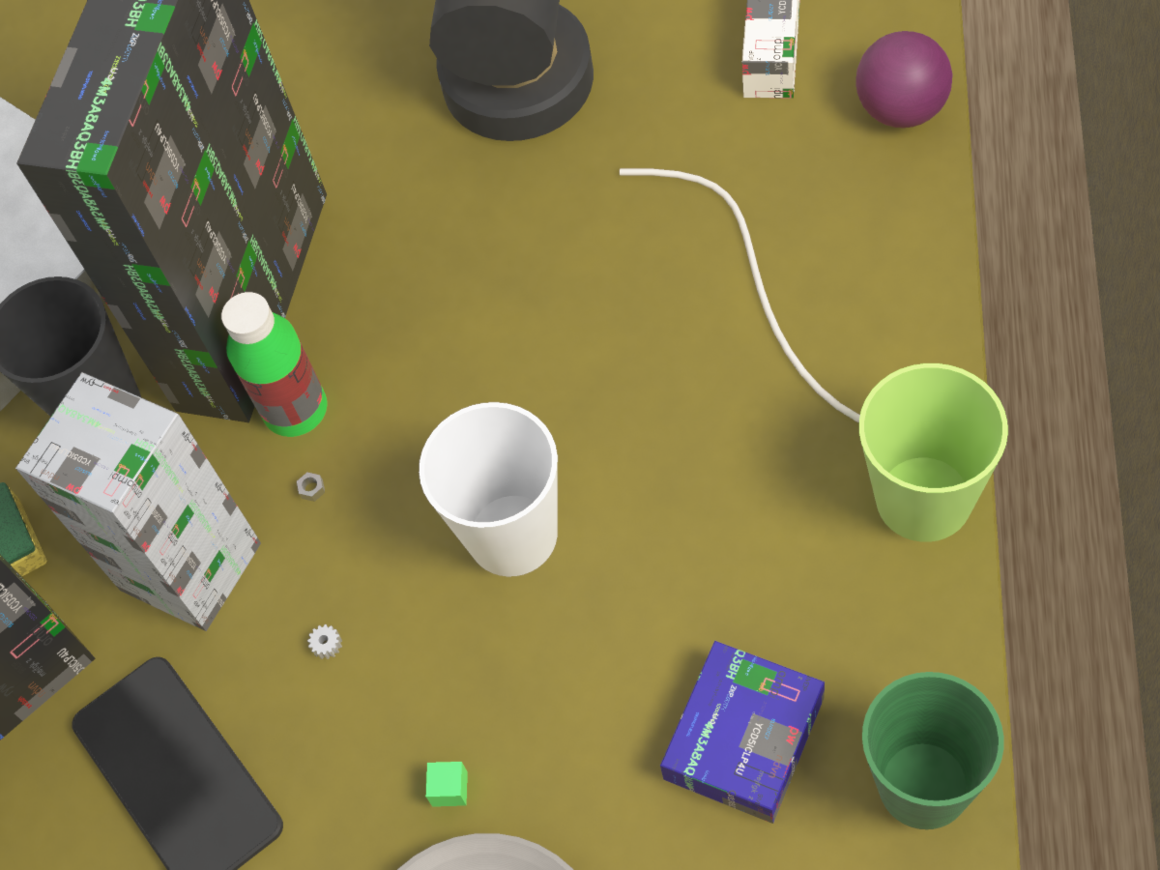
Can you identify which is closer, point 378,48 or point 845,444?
point 845,444

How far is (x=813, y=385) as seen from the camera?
121.5 centimetres

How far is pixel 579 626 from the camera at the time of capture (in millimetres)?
1159

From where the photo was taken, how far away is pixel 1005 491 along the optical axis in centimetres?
206.9

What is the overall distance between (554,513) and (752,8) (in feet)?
1.39

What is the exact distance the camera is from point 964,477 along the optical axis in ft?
3.83

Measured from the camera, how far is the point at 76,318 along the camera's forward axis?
48.31 inches

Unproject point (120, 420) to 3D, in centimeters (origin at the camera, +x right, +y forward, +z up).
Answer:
(-26.3, 105.3, 0.9)

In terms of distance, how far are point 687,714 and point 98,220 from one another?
1.468 feet

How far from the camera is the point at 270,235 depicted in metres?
1.24

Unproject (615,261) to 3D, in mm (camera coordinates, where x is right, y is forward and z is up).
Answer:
(25, 1283, 121)

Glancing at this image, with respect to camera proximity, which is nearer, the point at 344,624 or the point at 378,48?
the point at 344,624

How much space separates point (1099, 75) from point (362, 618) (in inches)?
52.56

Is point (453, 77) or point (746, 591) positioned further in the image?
point (453, 77)

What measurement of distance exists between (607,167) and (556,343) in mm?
149

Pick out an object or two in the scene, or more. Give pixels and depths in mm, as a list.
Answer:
- box (141, 500): 1050 mm
- cup (58, 340): 1240 mm

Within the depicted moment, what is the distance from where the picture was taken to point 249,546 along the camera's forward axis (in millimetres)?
1197

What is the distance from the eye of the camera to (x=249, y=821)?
1.11 meters
